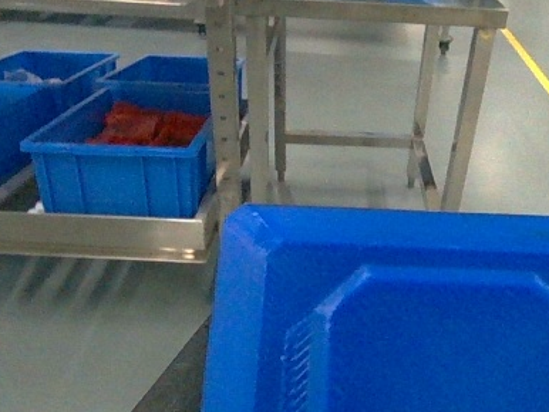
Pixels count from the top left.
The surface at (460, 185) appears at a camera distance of 134 centimetres.
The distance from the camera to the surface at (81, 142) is 145 centimetres.
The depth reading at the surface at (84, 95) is 176 centimetres.
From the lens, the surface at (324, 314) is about 6 centimetres away.
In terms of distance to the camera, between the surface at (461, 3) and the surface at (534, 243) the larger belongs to the surface at (461, 3).
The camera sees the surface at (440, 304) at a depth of 6 centimetres.
